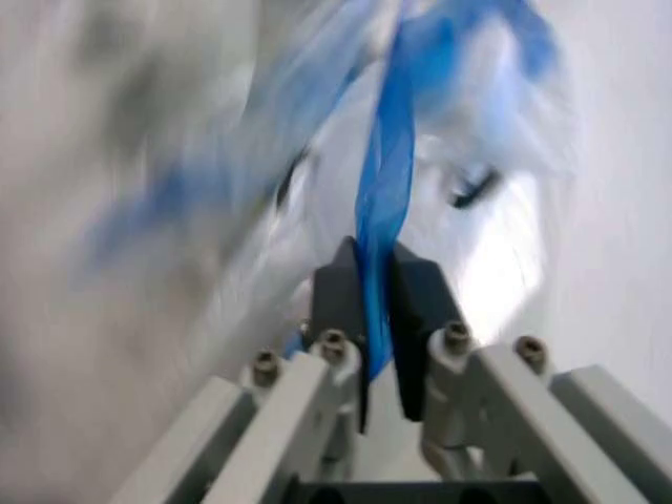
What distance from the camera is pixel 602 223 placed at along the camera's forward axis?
0.726 feet

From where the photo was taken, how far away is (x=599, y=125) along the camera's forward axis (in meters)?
0.223

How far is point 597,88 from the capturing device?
0.224 meters

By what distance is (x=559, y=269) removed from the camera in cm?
22.7

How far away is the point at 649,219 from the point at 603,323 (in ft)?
0.187

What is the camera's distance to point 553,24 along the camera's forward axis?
0.231 meters

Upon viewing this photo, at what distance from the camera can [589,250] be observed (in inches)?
8.76

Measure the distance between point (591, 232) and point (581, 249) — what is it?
0.034 feet

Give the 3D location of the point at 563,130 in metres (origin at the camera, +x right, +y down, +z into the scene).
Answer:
(0.157, -0.063, 0.228)

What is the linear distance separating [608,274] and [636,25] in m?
0.123

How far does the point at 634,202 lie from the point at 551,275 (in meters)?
0.060

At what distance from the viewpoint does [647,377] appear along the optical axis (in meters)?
0.213

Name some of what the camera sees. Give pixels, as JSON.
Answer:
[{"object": "blue handle strip", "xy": [380, 221]}]

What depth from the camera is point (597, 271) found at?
221 mm

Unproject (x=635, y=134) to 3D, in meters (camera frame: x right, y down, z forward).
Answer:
(0.197, -0.058, 0.218)
